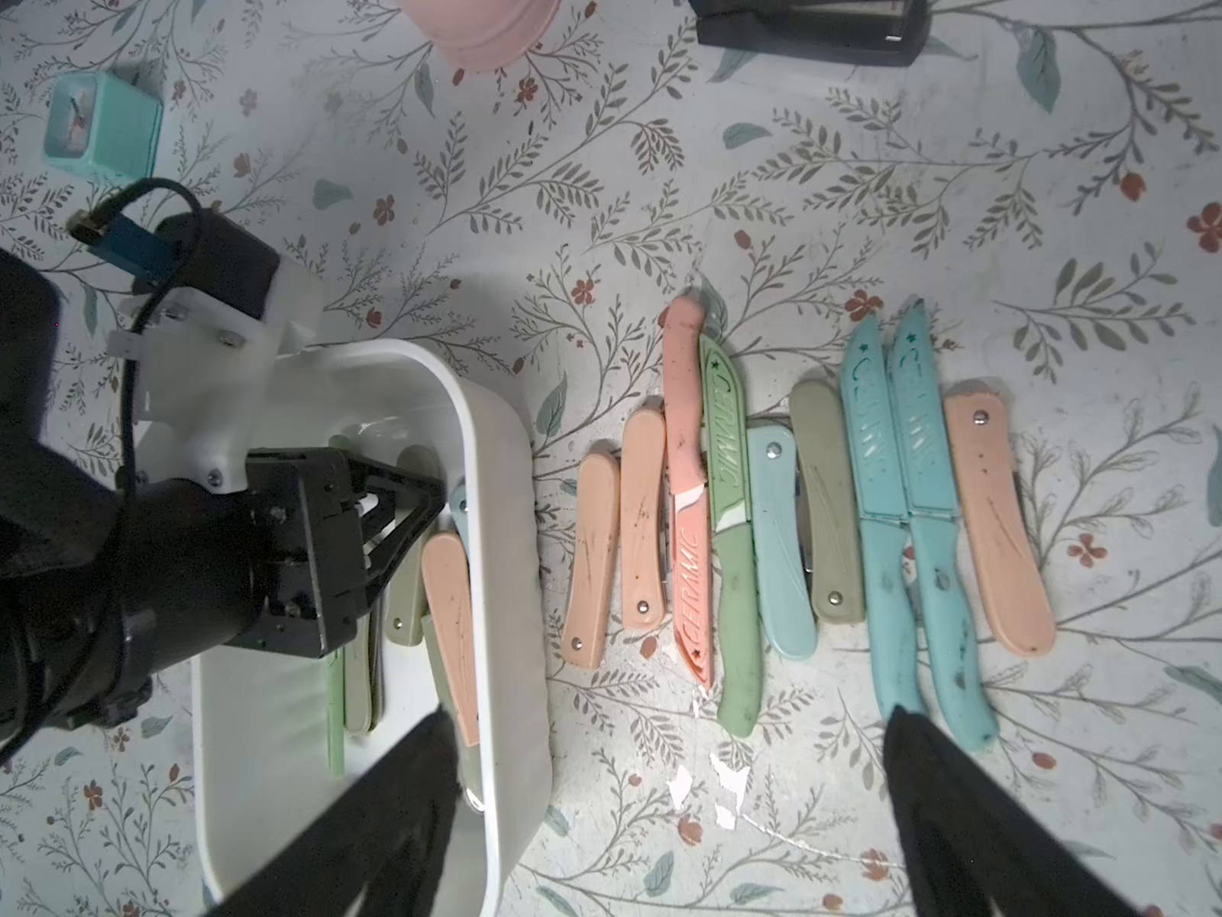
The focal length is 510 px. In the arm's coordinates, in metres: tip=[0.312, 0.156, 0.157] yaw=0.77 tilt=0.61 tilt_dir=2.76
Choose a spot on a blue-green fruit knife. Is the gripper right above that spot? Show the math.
Blue-green fruit knife: pixel (934, 510)
Spot straight below the gripper: (768, 602)
Offset right in the picture ≈ 0.068 m
Offset up in the picture ≈ 0.039 m
Picture right, in the arm's axes = (cos(yaw), sin(yaw)) = (cos(0.77), sin(0.77)) = (0.718, 0.696)
Picture up, in the arm's axes = (-sin(yaw), cos(yaw)) = (-0.696, 0.718)
Move = offset right * picture right + offset up * picture up = 0.068 * (0.718, 0.696) + 0.039 * (-0.696, 0.718) = (0.022, 0.075) m
Target = tip + move = (0.312, 0.156) + (0.022, 0.075) = (0.334, 0.231) m
Length of the move = sqrt(0.022^2 + 0.075^2) = 0.078 m
Lined up (within 0.02 m)? 0.078 >= 0.02, so no
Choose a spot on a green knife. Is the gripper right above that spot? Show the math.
Green knife: pixel (725, 415)
Spot straight below the gripper: (768, 602)
Offset right in the picture ≈ -0.020 m
Offset up in the picture ≈ 0.079 m
Picture right, in the arm's axes = (cos(yaw), sin(yaw)) = (cos(0.77), sin(0.77)) = (0.718, 0.696)
Picture up, in the arm's axes = (-sin(yaw), cos(yaw)) = (-0.696, 0.718)
Move = offset right * picture right + offset up * picture up = -0.020 * (0.718, 0.696) + 0.079 * (-0.696, 0.718) = (-0.069, 0.043) m
Target = tip + move = (0.312, 0.156) + (-0.069, 0.043) = (0.243, 0.199) m
Length of the move = sqrt((-0.069)^2 + 0.043^2) = 0.081 m
Lined up (within 0.02 m)? 0.081 >= 0.02, so no
